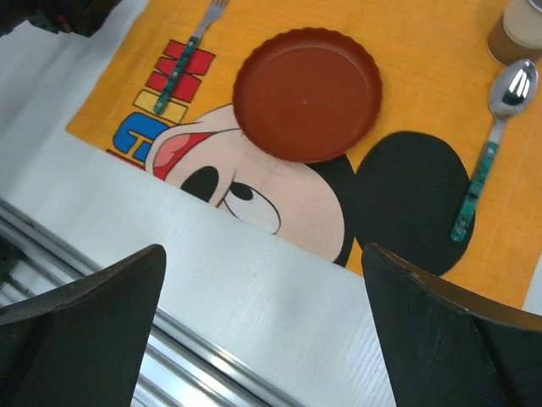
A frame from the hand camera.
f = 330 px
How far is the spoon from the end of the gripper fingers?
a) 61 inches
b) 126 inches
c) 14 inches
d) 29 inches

c

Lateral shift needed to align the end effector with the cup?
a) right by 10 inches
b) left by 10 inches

a

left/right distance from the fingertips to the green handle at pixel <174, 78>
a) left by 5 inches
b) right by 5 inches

a

